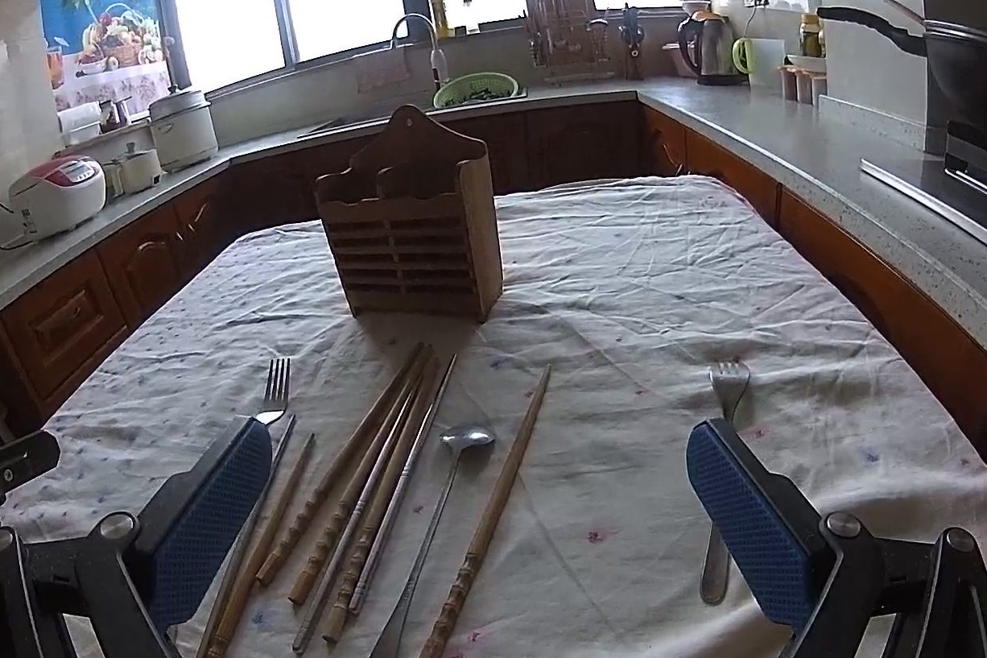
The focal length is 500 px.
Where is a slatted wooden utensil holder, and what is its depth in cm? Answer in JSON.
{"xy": [411, 229], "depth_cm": 41.8}
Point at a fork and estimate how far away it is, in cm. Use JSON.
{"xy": [729, 378], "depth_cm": 29.2}
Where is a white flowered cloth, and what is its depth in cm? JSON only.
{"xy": [586, 651], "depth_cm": 16.4}
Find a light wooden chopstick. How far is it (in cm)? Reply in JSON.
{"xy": [434, 647], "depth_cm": 17.3}
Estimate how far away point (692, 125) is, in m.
0.919
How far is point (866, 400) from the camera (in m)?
0.247
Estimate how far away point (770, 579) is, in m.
0.064
